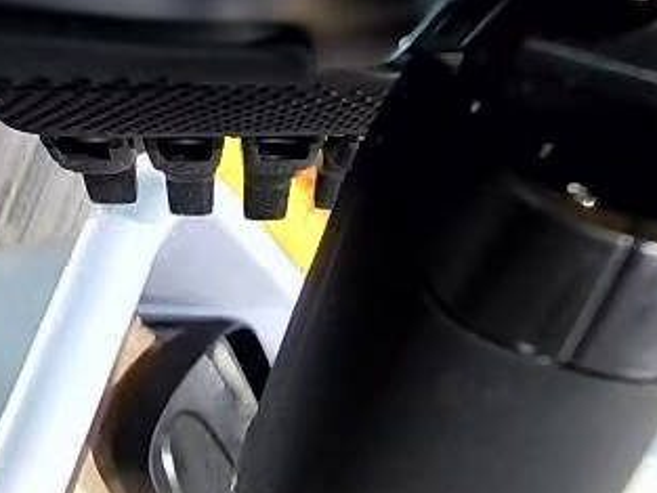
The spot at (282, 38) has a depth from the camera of 5.9 cm.
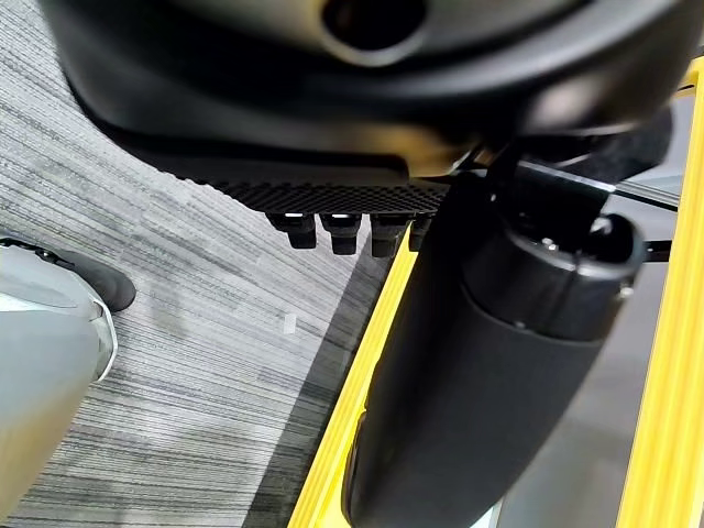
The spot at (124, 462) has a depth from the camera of 52.3 cm.
